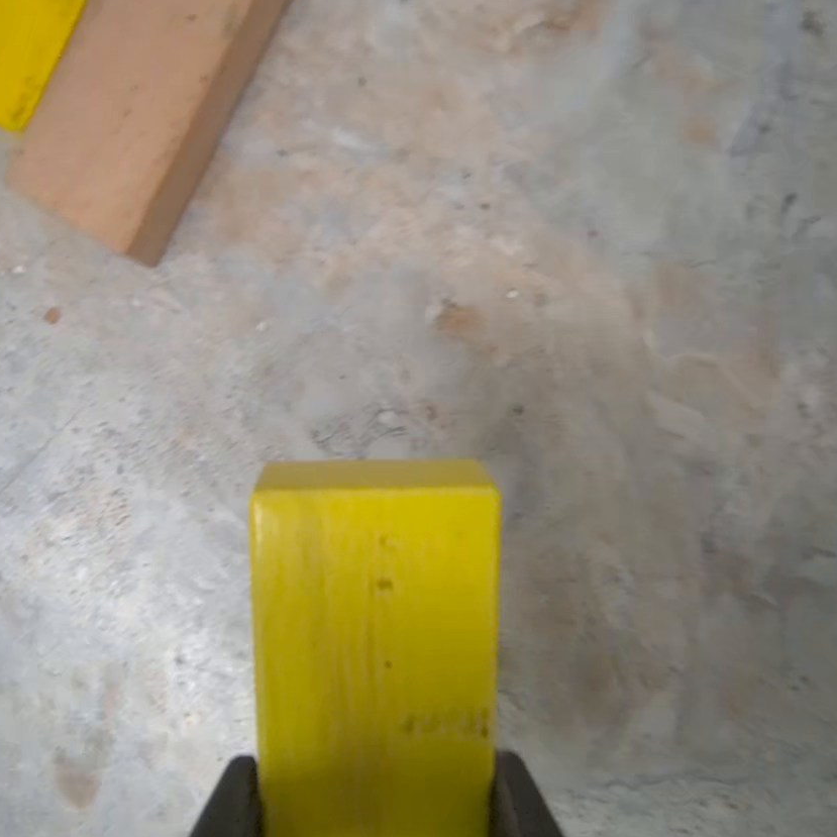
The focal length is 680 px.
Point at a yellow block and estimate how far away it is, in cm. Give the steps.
Pixel: (376, 540)
Endpoints: (257, 714), (494, 714)
Size in the image = 494 − 257 = 237 px
Physical size ≈ 2.8 cm
Depth = focal length × physical size ÷ size in the image = 680 × 2.8 ÷ 237 = 8.0 cm
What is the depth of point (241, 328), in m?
0.146
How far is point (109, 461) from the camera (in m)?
0.149
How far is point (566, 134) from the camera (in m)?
0.139
